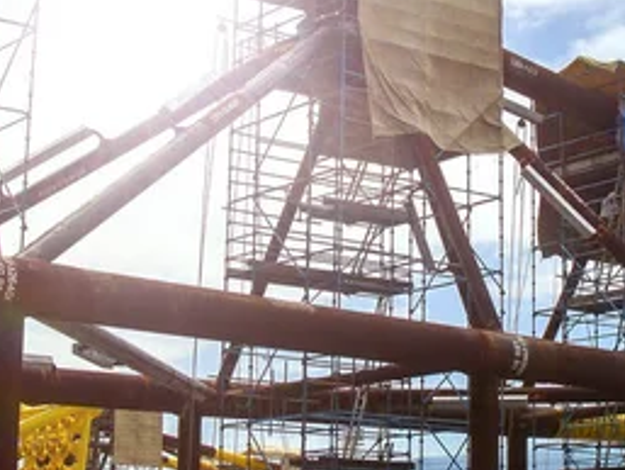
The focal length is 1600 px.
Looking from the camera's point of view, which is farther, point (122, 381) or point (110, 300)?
point (122, 381)

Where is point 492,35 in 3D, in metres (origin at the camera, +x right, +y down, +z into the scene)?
(4.09, -4.54, 36.06)

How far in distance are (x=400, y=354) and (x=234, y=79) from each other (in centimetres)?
634

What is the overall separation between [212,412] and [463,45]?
11.0 m

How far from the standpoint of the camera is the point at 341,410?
3780 centimetres

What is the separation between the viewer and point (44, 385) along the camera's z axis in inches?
1551

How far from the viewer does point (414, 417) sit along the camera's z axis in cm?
3819

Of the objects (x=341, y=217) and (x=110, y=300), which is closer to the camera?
(x=110, y=300)

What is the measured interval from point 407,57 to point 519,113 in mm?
5984

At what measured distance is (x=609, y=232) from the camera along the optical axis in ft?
124

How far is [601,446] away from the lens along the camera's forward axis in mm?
45139

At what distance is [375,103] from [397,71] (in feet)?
3.25

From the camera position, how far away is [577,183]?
42.8 m

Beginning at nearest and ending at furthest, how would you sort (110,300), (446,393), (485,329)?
(110,300), (485,329), (446,393)

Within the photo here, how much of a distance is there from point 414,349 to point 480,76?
7.99 metres

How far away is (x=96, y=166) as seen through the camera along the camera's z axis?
29733 mm

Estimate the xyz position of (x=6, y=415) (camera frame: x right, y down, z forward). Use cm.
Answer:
(-472, 277, 2520)

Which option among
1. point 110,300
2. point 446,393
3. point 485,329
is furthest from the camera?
point 446,393

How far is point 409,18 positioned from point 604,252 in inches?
377

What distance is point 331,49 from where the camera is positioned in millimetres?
33576

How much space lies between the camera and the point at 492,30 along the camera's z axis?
36054 mm

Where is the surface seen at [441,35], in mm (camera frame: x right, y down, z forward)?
(2842, -4404, 35052)
